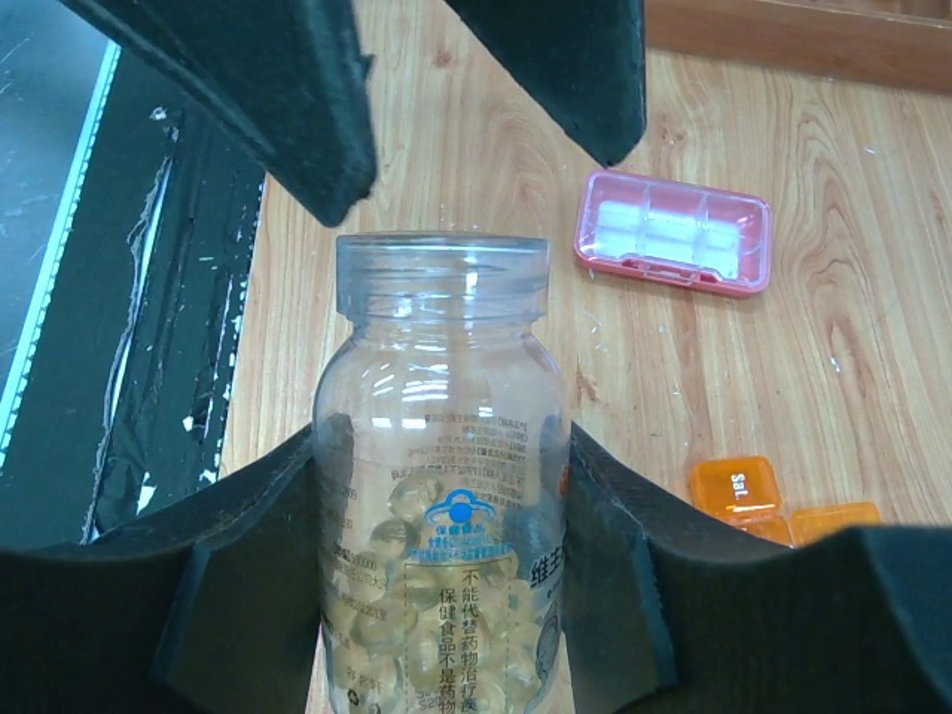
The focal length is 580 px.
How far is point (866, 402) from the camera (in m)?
0.330
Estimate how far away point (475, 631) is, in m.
0.096
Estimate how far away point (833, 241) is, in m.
0.367
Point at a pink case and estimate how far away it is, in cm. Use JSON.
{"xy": [649, 229], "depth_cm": 35.7}
